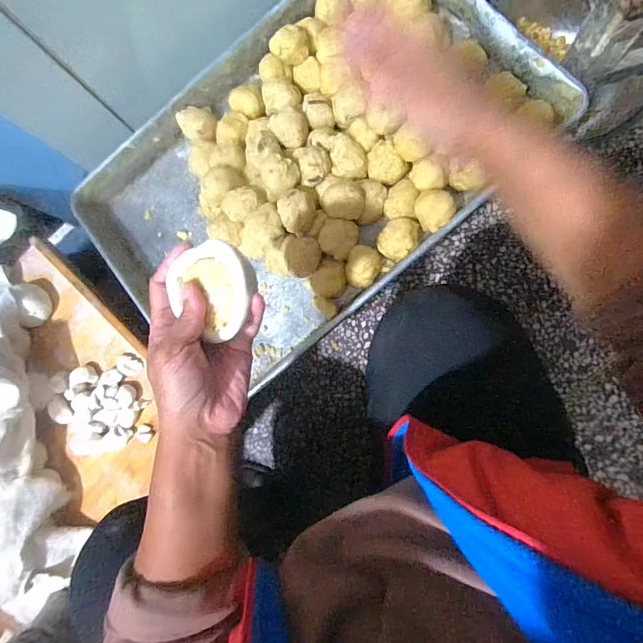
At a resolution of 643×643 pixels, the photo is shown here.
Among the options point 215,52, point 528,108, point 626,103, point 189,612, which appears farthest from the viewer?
point 626,103

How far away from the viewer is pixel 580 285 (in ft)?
0.900

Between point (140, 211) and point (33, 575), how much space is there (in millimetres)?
509

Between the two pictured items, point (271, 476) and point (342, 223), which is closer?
point (342, 223)

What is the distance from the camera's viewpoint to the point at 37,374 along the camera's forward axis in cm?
53.8

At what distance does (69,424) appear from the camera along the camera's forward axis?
1.823ft

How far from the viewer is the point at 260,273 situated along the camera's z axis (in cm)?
52.3

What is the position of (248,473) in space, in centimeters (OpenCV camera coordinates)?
(-14.4, 30.1, 74.1)

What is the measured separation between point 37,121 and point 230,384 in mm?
467

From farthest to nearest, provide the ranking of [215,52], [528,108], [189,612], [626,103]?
[626,103] > [215,52] > [528,108] > [189,612]

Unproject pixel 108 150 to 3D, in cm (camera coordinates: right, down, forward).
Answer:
(-32.2, -26.0, 56.1)

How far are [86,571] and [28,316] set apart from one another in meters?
0.364

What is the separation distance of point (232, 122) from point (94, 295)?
32.7 cm

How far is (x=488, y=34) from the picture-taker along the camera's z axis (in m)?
0.459

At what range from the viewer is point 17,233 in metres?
0.572

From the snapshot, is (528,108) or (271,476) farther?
(271,476)

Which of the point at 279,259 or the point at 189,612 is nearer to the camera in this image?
the point at 189,612

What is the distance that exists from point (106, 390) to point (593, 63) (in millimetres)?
733

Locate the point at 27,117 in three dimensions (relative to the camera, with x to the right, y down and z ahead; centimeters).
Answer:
(-37.1, -25.9, 47.0)

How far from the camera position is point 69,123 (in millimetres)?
507

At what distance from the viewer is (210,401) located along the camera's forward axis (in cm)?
28.5

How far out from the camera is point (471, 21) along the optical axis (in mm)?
471

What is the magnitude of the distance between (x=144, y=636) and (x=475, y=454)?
10.03 inches
